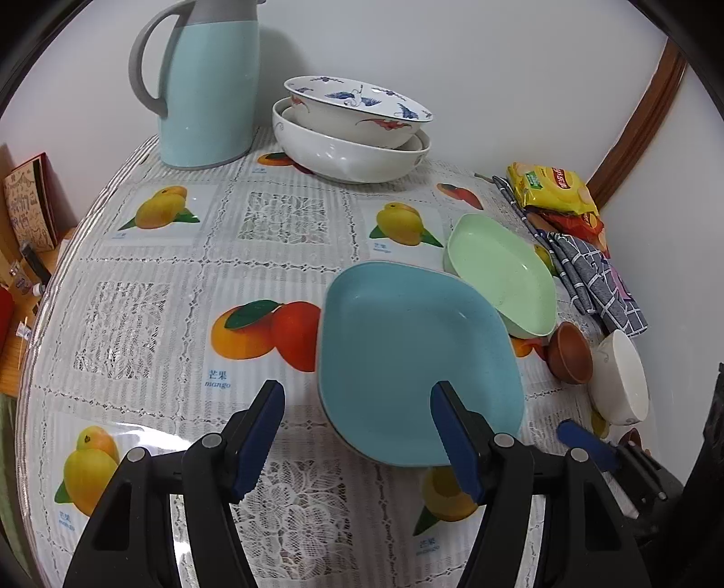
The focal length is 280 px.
[request] Range to the spot at pixel (414, 391)? Roughly is fine.
[reply] approximately 18 centimeters
[request] Distance of the spot at pixel (444, 127) relative to the spot at pixel (459, 266)? Roughly is fine.
[reply] approximately 30 centimeters
[request] Which object, the spot at pixel (459, 266) or the spot at pixel (153, 401), has more distance to the camera?
[reply] the spot at pixel (459, 266)
[request] For this image, determine the depth of the spot at pixel (444, 127). Roughly is fine.
[reply] approximately 39 centimeters
